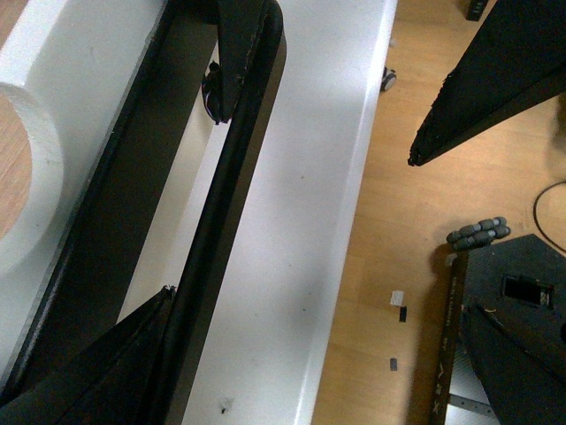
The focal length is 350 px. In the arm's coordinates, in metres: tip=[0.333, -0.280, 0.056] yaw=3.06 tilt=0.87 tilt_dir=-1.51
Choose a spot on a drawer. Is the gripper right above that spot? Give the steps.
Drawer: pixel (35, 98)
Going straight down, the gripper lands at: (327, 320)
Error right in the image: about -0.054 m
Error up in the image: about 0.034 m
Image right, in the arm's axes = (cos(yaw), sin(yaw)) = (cos(3.06), sin(3.06)) = (-0.997, 0.082)
Image up, in the arm's axes = (-sin(yaw), cos(yaw)) = (-0.082, -0.997)
Move = error right * image right + error up * image up = -0.054 * (-0.997, 0.082) + 0.034 * (-0.082, -0.997) = (0.051, -0.038) m
Target = tip + move = (0.333, -0.280) + (0.051, -0.038) = (0.384, -0.318) m
Length of the move = sqrt(0.051^2 + (-0.038)^2) = 0.064 m
Lined up (within 0.02 m)? 0.064 >= 0.02, so no
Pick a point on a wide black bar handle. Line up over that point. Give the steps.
Wide black bar handle: pixel (221, 240)
Going straight down, the gripper lands at: (327, 320)
Error right in the image: about -0.023 m
Error up in the image: about 0.012 m
Image right, in the arm's axes = (cos(yaw), sin(yaw)) = (cos(3.06), sin(3.06)) = (-0.997, 0.082)
Image up, in the arm's axes = (-sin(yaw), cos(yaw)) = (-0.082, -0.997)
Move = error right * image right + error up * image up = -0.023 * (-0.997, 0.082) + 0.012 * (-0.082, -0.997) = (0.022, -0.014) m
Target = tip + move = (0.333, -0.280) + (0.022, -0.014) = (0.355, -0.294) m
Length of the move = sqrt(0.022^2 + (-0.014)^2) = 0.026 m
Already lined up (within 0.02 m)? 0.026 >= 0.02, so no
